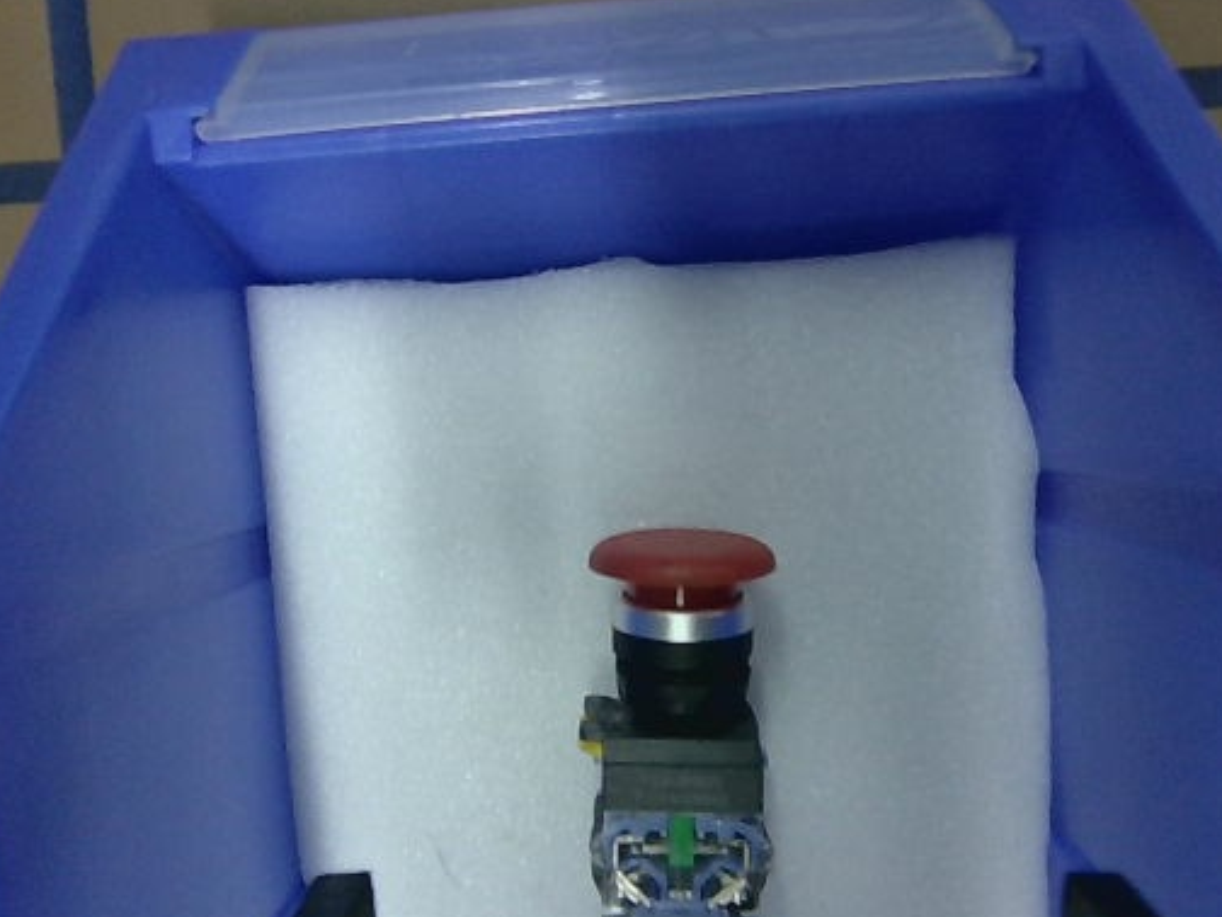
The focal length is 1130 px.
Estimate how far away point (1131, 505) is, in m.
0.21
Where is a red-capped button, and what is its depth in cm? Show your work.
Position in the image: (675, 571)
Edges: (595, 570), (769, 570)
Size in pixels = 769 - 595 = 174 px
Actual size ≈ 3.6 cm
Depth = focal length * actual size / size in pixels = 1130 * 3.6 / 174 = 23.4 cm
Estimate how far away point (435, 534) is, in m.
0.26
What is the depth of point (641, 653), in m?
0.23
